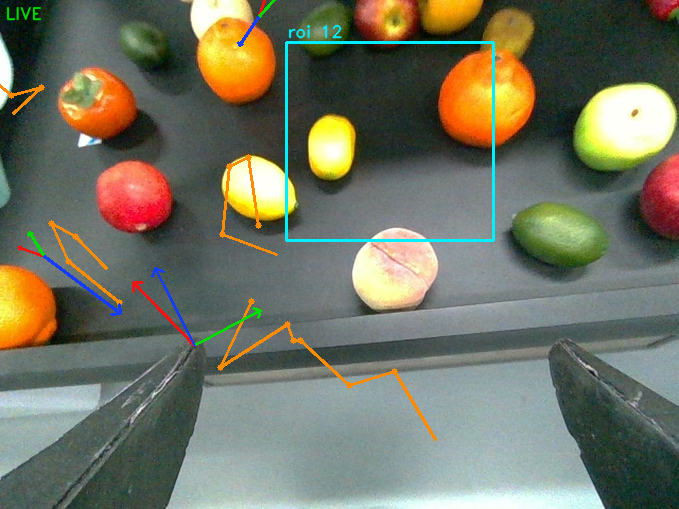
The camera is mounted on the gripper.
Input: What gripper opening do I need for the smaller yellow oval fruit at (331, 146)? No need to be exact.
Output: 5 centimetres
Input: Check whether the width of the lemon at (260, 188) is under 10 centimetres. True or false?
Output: true
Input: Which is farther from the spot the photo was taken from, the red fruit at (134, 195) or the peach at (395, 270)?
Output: the red fruit
